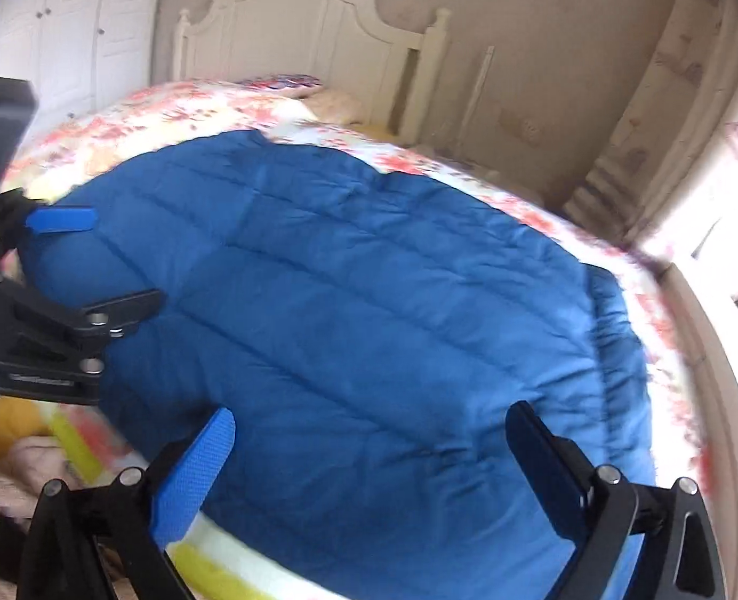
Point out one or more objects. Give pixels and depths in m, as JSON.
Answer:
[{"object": "jacket", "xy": [372, 295], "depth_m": 0.169}]

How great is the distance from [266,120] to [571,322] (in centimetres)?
59.5

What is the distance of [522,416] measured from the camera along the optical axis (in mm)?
94

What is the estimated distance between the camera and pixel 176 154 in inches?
9.88

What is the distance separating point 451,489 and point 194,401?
0.115m

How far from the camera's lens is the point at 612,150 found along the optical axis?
0.659 metres

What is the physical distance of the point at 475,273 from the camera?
7.71 inches

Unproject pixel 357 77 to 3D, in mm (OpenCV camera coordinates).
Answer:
(-49, -885, 1088)

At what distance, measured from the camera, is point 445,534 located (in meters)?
0.101

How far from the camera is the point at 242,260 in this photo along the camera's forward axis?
0.180m

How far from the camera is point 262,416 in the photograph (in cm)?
12.5

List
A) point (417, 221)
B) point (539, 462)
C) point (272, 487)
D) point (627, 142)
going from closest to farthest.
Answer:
point (539, 462), point (272, 487), point (417, 221), point (627, 142)

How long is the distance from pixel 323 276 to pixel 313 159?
0.161 meters

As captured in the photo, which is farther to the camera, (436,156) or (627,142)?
(436,156)

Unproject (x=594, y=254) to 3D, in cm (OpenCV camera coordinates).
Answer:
(36.3, -7.8, 43.7)

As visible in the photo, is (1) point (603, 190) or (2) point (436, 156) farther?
(2) point (436, 156)

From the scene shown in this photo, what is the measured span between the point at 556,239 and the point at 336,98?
100.0 cm

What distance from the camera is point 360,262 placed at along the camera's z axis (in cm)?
18.1
